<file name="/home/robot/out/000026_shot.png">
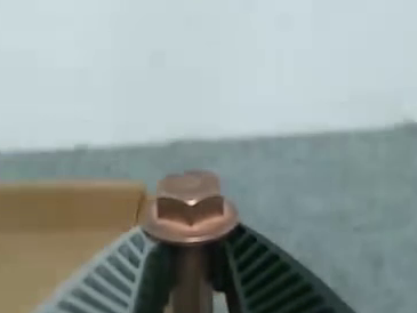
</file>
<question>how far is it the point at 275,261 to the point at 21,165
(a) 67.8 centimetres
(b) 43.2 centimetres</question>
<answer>b</answer>
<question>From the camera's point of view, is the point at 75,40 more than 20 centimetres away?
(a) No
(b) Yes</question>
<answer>b</answer>
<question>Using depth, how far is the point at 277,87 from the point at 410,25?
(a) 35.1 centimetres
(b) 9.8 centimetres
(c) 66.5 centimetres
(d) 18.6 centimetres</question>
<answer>d</answer>
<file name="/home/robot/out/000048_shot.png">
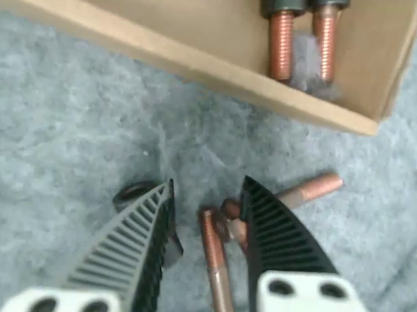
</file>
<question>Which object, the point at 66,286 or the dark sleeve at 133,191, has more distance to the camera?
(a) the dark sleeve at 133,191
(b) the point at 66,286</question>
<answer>a</answer>
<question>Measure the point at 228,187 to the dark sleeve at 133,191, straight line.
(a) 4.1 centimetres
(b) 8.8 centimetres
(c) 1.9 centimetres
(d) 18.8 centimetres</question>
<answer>a</answer>
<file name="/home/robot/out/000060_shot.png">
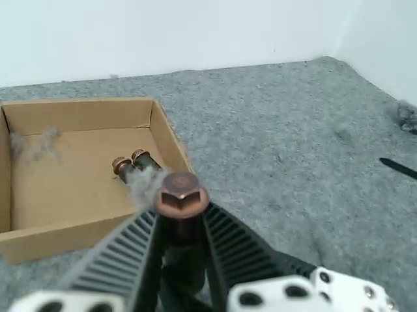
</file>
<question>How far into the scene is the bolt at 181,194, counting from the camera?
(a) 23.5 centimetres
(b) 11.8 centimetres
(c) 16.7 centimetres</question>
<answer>b</answer>
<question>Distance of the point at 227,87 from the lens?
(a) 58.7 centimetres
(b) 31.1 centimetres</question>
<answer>a</answer>
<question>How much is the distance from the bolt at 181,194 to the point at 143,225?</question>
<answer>1.9 centimetres</answer>
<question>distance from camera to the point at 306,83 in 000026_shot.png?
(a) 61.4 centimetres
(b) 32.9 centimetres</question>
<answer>a</answer>
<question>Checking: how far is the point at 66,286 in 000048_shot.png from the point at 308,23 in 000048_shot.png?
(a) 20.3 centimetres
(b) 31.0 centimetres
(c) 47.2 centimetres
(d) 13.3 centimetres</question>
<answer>d</answer>
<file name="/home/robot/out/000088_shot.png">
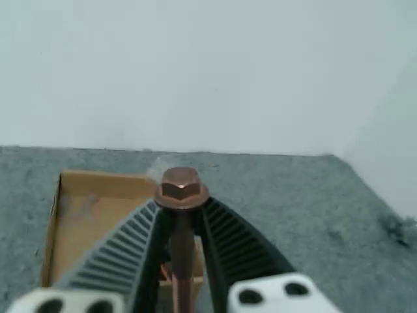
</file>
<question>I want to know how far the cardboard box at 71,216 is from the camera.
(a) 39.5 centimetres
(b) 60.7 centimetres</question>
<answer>a</answer>
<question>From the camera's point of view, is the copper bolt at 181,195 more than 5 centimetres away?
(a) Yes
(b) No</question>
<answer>a</answer>
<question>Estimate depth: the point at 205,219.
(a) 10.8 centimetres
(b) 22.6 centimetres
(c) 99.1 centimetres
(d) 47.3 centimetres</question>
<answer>a</answer>
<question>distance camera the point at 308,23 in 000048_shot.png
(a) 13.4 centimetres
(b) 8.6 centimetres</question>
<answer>a</answer>
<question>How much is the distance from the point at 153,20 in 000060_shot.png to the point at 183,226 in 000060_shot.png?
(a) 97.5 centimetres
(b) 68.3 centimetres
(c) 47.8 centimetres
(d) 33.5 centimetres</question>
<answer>c</answer>
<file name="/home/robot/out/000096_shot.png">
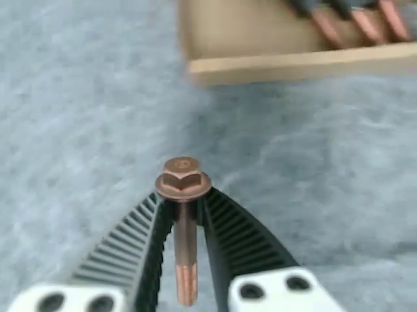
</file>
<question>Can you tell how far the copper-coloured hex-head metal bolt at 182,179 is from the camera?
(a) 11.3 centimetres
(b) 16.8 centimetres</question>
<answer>a</answer>
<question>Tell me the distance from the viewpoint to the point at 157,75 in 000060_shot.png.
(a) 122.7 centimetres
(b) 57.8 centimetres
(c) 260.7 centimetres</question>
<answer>b</answer>
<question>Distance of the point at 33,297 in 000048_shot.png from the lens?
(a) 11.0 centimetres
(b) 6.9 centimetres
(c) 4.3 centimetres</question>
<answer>b</answer>
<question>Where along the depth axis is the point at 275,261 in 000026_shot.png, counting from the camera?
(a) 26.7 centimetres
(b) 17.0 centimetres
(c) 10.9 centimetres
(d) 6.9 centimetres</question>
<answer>c</answer>
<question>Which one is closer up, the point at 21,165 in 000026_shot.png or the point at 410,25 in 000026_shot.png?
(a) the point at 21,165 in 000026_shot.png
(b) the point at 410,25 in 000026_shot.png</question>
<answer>a</answer>
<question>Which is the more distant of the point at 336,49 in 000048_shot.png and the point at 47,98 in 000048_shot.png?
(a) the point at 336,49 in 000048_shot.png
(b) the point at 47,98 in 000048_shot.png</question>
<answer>a</answer>
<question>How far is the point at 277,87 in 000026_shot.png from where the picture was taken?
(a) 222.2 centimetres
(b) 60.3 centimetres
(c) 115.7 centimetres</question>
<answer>b</answer>
